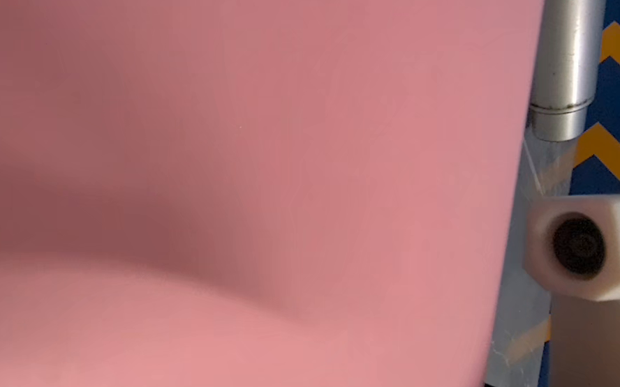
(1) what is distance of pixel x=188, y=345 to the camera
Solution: 10.7 cm, roughly.
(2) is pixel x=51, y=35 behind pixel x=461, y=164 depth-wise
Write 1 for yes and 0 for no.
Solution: 0
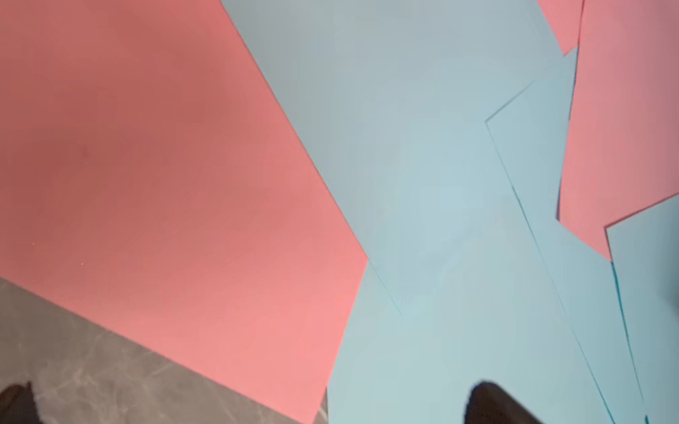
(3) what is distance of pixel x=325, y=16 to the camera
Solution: 20.6 cm, roughly.
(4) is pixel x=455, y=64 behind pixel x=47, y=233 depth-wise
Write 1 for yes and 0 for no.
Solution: 1
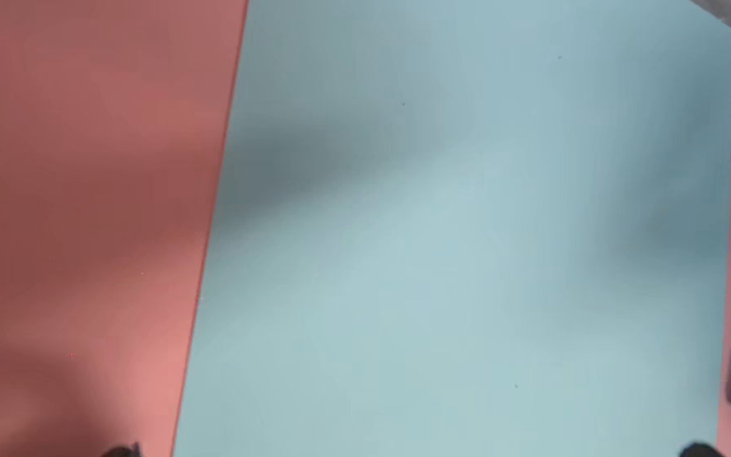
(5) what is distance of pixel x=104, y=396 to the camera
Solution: 11.2 cm, roughly.
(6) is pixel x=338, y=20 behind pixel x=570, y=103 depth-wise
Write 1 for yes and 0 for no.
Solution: 0
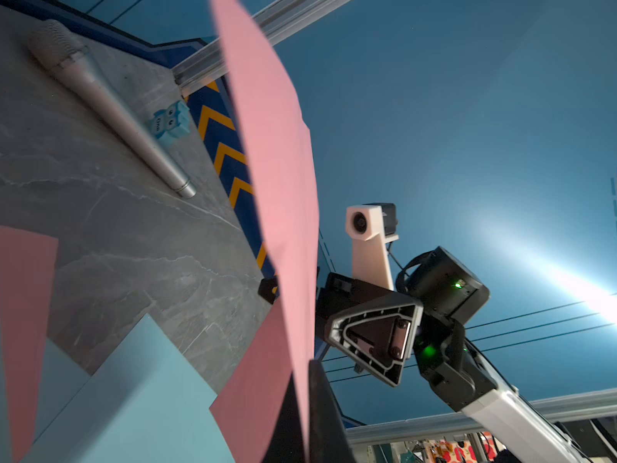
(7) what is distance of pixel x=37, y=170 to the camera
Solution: 25.0 cm, roughly.
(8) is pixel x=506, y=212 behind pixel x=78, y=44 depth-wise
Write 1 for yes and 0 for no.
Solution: 1
